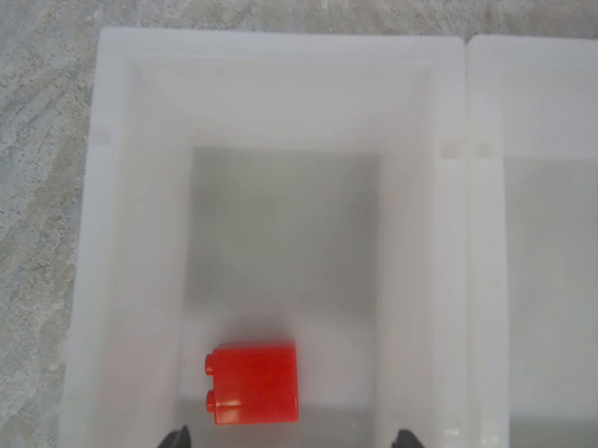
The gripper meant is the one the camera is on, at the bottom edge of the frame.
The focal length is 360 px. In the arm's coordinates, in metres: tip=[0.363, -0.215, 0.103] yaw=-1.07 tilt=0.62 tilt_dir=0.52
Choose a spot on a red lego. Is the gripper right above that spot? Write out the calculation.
Red lego: pixel (253, 381)
Going straight down, the gripper lands at: (294, 381)
Gap right in the picture: about -0.018 m
Gap up in the picture: about 0.000 m
Picture right, in the arm's axes = (cos(yaw), sin(yaw)) = (cos(-1.07), sin(-1.07)) = (0.480, -0.877)
Picture up, in the arm's axes = (-sin(yaw), cos(yaw)) = (0.877, 0.480)
Move = gap right * picture right + gap up * picture up = -0.018 * (0.480, -0.877) + 0.000 * (0.877, 0.480) = (-0.009, 0.016) m
Goal = tip + move = (0.363, -0.215) + (-0.009, 0.016) = (0.354, -0.199) m
Length of the move = sqrt((-0.009)^2 + 0.016^2) = 0.018 m
Lined up (within 0.02 m)? 0.018 < 0.02, so yes
